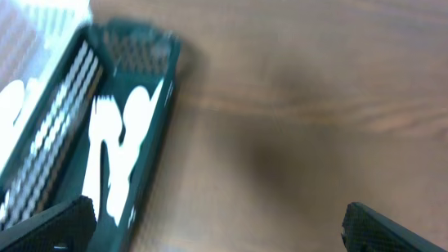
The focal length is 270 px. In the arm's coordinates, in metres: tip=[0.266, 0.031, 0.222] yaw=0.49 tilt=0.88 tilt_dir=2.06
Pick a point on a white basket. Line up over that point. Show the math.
White basket: pixel (15, 38)
Where the gripper would land: (216, 242)
Gap right in the picture ≈ -0.280 m
Gap up in the picture ≈ 0.249 m
Picture right, in the arm's axes = (cos(yaw), sin(yaw)) = (cos(0.49), sin(0.49)) = (0.882, 0.471)
Picture up, in the arm's axes = (-sin(yaw), cos(yaw)) = (-0.471, 0.882)
Move = gap right × picture right + gap up × picture up = -0.280 × (0.882, 0.471) + 0.249 × (-0.471, 0.882) = (-0.364, 0.088) m
New position = tip + move = (0.266, 0.031) + (-0.364, 0.088) = (-0.098, 0.119) m
Distance to move = √((-0.364)² + 0.088²) = 0.374 m
Lined up before moving (within 0.02 m)? 0.374 ≥ 0.02, so no
